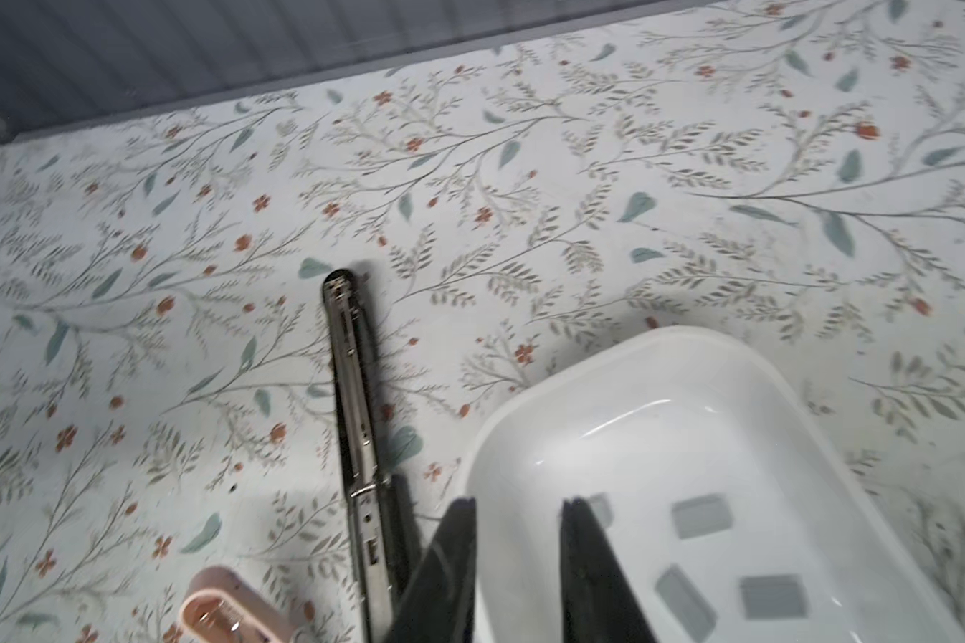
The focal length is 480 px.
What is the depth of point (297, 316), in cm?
37.0
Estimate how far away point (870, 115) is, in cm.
35.9
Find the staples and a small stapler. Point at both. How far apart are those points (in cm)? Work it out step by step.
Staples: pixel (700, 515), depth: about 25.3 cm
Small stapler: pixel (220, 611), depth: about 23.6 cm
Gap in the image plane: about 24.3 cm
Depth gap = 25.3 - 23.6 = 1.7 cm
Total distance = sqrt(gap in the image plane^2 + depth gap^2) = sqrt(24.3^2 + 1.7^2) = 24.4 cm
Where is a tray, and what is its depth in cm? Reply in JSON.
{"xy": [638, 345], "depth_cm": 24.1}
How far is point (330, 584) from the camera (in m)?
0.275
